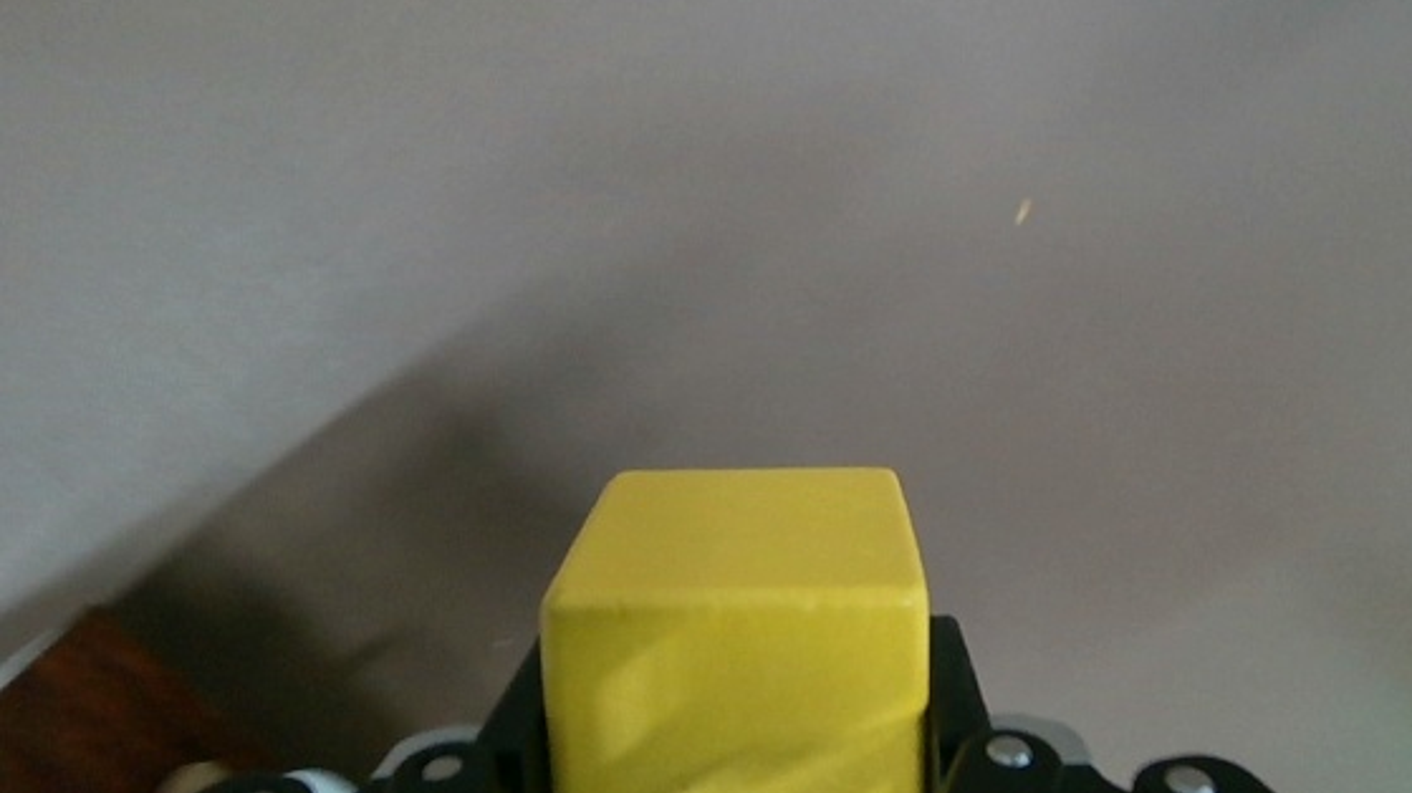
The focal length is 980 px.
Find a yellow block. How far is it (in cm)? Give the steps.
Position in the image: (733, 620)
Opposite edges: (546, 690), (925, 690)
Span in the image = 925 - 546 = 379 px
Physical span ≈ 4.7 cm
Distance from the camera = focal length × physical span / span in the image = 980 × 4.7 / 379 = 12.2 cm
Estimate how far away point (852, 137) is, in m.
0.39
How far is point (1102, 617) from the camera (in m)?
0.47
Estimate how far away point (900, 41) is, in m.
0.38
